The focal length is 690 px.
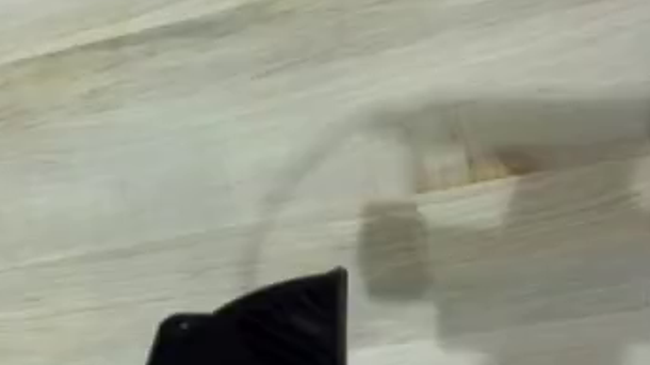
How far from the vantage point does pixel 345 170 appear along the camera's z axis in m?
0.437

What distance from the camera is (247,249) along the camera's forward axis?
1.478ft

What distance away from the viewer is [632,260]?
39.9cm

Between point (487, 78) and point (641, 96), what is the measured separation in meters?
0.090

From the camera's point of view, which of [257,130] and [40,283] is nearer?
[257,130]

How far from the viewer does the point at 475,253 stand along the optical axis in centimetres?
41.9

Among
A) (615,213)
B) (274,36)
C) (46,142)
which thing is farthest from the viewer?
(46,142)

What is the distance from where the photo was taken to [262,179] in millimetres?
449

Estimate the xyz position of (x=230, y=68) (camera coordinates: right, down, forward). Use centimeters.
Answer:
(-6.1, -7.3, 45.4)

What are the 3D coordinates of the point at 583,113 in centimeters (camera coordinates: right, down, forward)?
(15.4, -4.1, 40.7)

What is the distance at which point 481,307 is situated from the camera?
1.370 ft

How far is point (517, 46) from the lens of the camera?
1.366ft

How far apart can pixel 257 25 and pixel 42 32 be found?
0.498 ft

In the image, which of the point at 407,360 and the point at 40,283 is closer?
the point at 407,360

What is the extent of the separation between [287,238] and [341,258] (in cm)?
3.8

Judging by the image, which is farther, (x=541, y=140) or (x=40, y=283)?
(x=40, y=283)

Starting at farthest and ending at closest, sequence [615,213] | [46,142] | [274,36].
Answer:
1. [46,142]
2. [274,36]
3. [615,213]

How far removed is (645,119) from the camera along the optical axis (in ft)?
1.312

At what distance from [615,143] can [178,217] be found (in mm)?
279

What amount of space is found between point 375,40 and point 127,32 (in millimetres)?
167

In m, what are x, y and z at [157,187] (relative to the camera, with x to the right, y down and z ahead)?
(-0.112, 0.004, 0.465)

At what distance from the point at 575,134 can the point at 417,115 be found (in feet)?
0.313

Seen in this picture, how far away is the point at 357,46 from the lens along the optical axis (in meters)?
0.437
